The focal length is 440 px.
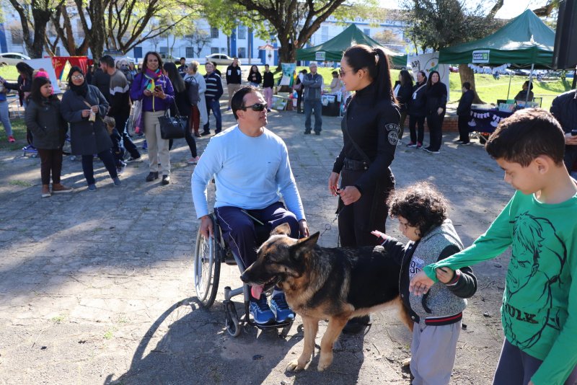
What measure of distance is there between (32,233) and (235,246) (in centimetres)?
352

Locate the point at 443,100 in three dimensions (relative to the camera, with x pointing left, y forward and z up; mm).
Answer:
(-3925, 11055, 2322)

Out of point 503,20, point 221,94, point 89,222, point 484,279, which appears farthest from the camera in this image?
point 503,20

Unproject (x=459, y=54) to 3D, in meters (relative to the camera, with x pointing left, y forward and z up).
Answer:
(-5.00, 12.84, 4.05)

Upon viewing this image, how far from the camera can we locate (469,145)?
12273 mm

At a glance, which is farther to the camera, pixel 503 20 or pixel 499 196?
pixel 503 20

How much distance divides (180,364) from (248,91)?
2160 mm

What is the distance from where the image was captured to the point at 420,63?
51.8ft

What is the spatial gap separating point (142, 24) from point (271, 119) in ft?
58.4

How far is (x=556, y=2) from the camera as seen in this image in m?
17.7

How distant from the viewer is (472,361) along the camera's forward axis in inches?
127

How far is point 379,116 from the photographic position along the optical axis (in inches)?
127

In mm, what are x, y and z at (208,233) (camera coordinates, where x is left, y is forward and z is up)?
(645, 3543, -330)

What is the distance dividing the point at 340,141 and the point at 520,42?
5550mm

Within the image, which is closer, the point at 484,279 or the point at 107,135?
the point at 484,279

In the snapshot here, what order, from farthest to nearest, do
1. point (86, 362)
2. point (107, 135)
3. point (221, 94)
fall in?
point (221, 94)
point (107, 135)
point (86, 362)

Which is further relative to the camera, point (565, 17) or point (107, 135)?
point (107, 135)

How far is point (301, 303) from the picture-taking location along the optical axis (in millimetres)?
2912

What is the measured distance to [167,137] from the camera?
24.2ft

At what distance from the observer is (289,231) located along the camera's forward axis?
124 inches

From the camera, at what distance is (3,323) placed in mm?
3590

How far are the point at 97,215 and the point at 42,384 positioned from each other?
3.59 metres

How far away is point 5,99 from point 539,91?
29241 mm
